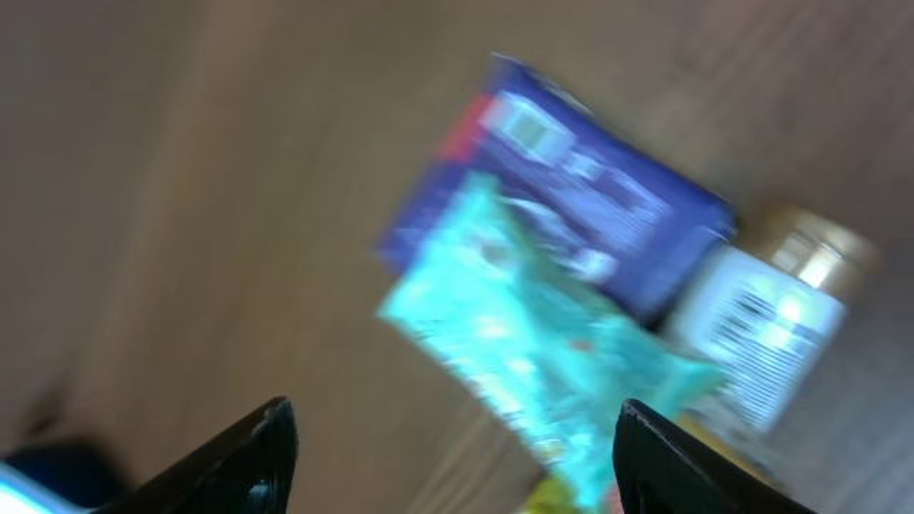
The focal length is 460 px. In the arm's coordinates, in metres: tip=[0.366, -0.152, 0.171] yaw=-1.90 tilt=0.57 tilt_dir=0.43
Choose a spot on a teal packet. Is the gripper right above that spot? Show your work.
Teal packet: at (543, 350)
Where the gripper would land: (563, 327)
Error right in the picture ~ -0.008 m
Error up in the picture ~ -0.010 m
Picture right, in the arm's axes = (cos(yaw), sin(yaw)) = (cos(-1.90), sin(-1.90)) = (-0.323, -0.946)
Picture up, in the arm's axes = (-sin(yaw), cos(yaw)) = (0.946, -0.323)
Move = error right * picture right + error up * picture up = -0.008 * (-0.323, -0.946) + (-0.010) * (0.946, -0.323) = (-0.007, 0.011) m
New position = tip + move = (0.366, -0.152) + (-0.007, 0.011) = (0.359, -0.141) m
Distance to move = sqrt((-0.007)**2 + 0.011**2) = 0.013 m
Lined up (within 0.02 m)? 0.013 < 0.02, so yes
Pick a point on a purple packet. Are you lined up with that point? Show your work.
Purple packet: at (600, 186)
Where the gripper would land: (563, 327)
Error right in the picture ~ 0.013 m
Error up in the picture ~ 0.063 m
Picture right, in the arm's axes = (cos(yaw), sin(yaw)) = (cos(-1.90), sin(-1.90)) = (-0.323, -0.946)
Picture up, in the arm's axes = (-sin(yaw), cos(yaw)) = (0.946, -0.323)
Move = error right * picture right + error up * picture up = 0.013 * (-0.323, -0.946) + 0.063 * (0.946, -0.323) = (0.055, -0.033) m
New position = tip + move = (0.366, -0.152) + (0.055, -0.033) = (0.421, -0.185) m
Distance to move = sqrt(0.055**2 + (-0.033)**2) = 0.064 m
Lined up (within 0.02 m)? 0.064 >= 0.02, so no
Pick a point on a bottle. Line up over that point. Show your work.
Bottle: at (756, 336)
Where the gripper would land: (563, 327)
Error right in the picture ~ 0.075 m
Error up in the picture ~ -0.001 m
Picture right, in the arm's axes = (cos(yaw), sin(yaw)) = (cos(-1.90), sin(-1.90)) = (-0.323, -0.946)
Picture up, in the arm's axes = (-sin(yaw), cos(yaw)) = (0.946, -0.323)
Move = error right * picture right + error up * picture up = 0.075 * (-0.323, -0.946) + (-0.001) * (0.946, -0.323) = (-0.025, -0.071) m
New position = tip + move = (0.366, -0.152) + (-0.025, -0.071) = (0.341, -0.223) m
Distance to move = sqrt((-0.025)**2 + (-0.071)**2) = 0.075 m
Lined up already (within 0.02 m)? 0.075 >= 0.02, so no
